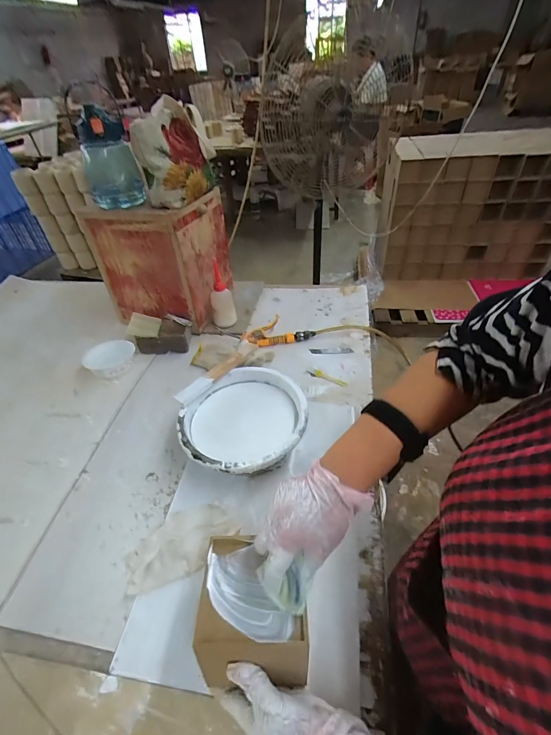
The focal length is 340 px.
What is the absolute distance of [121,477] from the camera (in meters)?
0.617

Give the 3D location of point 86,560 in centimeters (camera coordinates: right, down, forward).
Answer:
(-28.4, 28.9, 51.7)

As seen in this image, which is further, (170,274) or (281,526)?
(170,274)

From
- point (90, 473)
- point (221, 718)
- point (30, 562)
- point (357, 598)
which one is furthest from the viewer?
point (90, 473)

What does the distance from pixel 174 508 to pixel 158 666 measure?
19.3 centimetres

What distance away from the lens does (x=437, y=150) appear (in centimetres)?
193.7

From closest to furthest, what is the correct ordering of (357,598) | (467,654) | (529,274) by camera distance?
(467,654) < (357,598) < (529,274)

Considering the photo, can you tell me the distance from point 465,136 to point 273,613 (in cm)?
205.0

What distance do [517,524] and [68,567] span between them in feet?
1.906

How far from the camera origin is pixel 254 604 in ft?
1.190

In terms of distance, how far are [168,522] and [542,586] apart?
19.23 inches

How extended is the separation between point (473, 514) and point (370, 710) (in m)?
0.321

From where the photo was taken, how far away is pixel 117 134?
0.785m

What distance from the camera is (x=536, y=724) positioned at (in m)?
0.170

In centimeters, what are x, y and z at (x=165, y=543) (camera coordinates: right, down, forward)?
(-16.2, 25.9, 50.6)

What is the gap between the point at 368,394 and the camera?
0.732 metres

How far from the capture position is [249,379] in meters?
0.684

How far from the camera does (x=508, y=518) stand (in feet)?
0.690

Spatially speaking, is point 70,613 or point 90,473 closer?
point 70,613

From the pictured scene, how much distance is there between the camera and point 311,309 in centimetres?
99.5

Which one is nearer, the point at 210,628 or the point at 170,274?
the point at 210,628

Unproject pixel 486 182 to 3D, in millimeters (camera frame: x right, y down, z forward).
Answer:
(1100, -966, 1796)

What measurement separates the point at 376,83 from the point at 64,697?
1.596m
